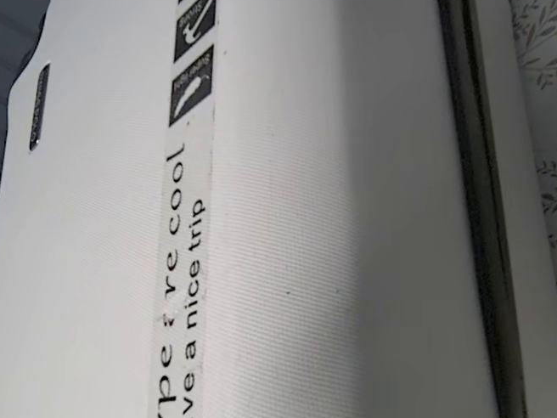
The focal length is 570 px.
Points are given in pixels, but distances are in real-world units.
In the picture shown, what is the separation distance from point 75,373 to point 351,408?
131mm

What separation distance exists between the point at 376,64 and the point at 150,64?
0.343 feet

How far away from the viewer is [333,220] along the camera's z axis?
16.6 cm

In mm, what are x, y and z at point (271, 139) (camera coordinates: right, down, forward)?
(-2, -18, 180)

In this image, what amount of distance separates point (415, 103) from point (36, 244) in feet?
0.683

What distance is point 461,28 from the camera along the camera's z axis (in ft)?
0.748

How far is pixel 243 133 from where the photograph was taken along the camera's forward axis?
0.613ft

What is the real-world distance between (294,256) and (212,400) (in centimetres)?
4.5

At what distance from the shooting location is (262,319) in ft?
0.524

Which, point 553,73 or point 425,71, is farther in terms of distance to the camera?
point 553,73

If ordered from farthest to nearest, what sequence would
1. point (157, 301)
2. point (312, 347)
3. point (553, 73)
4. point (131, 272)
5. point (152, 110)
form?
point (553, 73) > point (152, 110) > point (131, 272) > point (157, 301) > point (312, 347)

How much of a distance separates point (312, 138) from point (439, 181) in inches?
1.83

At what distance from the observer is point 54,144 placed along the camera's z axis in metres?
0.325

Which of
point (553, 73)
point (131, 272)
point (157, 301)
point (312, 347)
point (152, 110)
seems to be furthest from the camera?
point (553, 73)

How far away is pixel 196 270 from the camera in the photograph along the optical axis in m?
0.183

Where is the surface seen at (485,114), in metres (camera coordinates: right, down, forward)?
(0.082, -0.034, 0.229)

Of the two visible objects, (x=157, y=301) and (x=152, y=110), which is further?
(x=152, y=110)

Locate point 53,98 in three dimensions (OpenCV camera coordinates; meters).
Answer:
(-0.127, -0.055, 0.348)

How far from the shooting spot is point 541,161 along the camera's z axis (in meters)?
0.338

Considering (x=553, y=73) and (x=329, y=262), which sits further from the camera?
(x=553, y=73)

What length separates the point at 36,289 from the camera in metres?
0.289

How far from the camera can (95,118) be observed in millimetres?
287

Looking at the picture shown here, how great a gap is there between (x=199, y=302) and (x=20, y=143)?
0.816 ft
